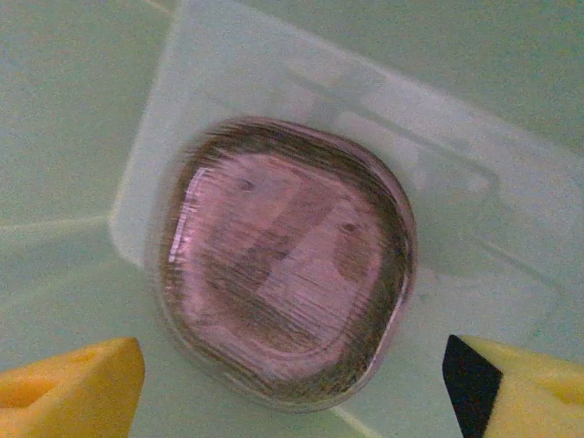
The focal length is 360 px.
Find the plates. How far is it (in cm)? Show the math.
Position in the image: (287, 260)
Endpoints: (166, 226), (403, 299)
Apparent size = √((403 − 166)² + (299 − 226)²) = 248 px
Real size ≈ 14.9 cm
Depth = focal length × real size / apparent size = 360 × 14.9 / 248 = 21.6 cm
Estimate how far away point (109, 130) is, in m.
0.239
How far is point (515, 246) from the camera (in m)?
0.183
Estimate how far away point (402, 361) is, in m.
0.214
